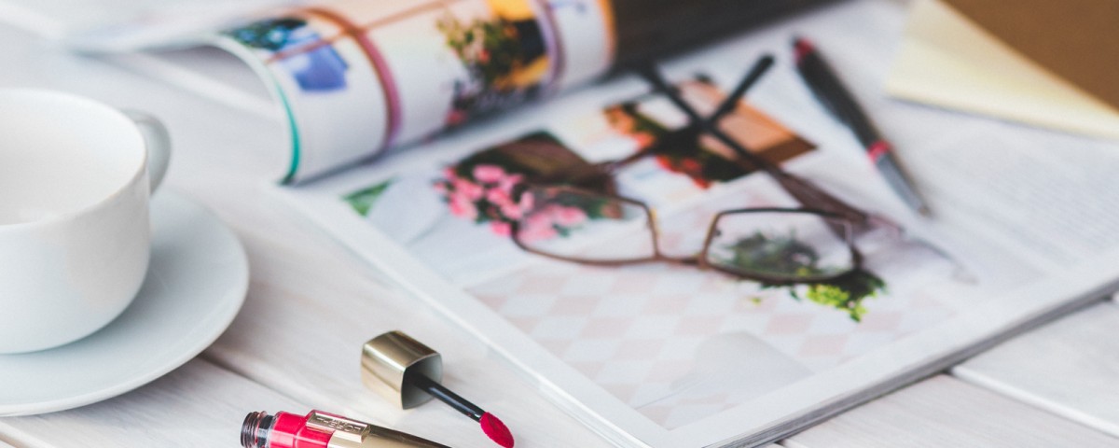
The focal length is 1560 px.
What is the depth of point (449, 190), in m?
0.61
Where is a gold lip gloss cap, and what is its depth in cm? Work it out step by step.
Pixel: (397, 365)
Edges: (362, 352), (441, 380)
Apparent span = √((441 - 362)² + (380 - 352)²) = 84 px
Real span ≈ 2.8 cm
Distance = focal length · real span / apparent span = 1560 · 2.8 / 84 = 52.0 cm
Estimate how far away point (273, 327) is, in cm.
54.3
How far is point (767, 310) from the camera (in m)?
0.56
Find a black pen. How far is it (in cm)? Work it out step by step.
Pixel: (855, 119)
Edges: (793, 41), (927, 214)
Apparent span = √((927 - 793)² + (214 - 41)²) = 219 px
Real span ≈ 9.5 cm
Distance = focal length · real span / apparent span = 1560 · 9.5 / 219 = 67.7 cm
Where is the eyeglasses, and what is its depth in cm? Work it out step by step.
Pixel: (726, 231)
Edges: (525, 203), (891, 224)
Apparent span = √((891 - 525)² + (224 - 203)²) = 367 px
Real span ≈ 13.9 cm
Distance = focal length · real span / apparent span = 1560 · 13.9 / 367 = 59.1 cm
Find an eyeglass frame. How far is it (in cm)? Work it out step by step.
Pixel: (707, 239)
Edges: (513, 222), (862, 256)
Apparent span = √((862 - 513)² + (256 - 222)²) = 351 px
Real span ≈ 13.2 cm
Distance = focal length · real span / apparent span = 1560 · 13.2 / 351 = 58.7 cm
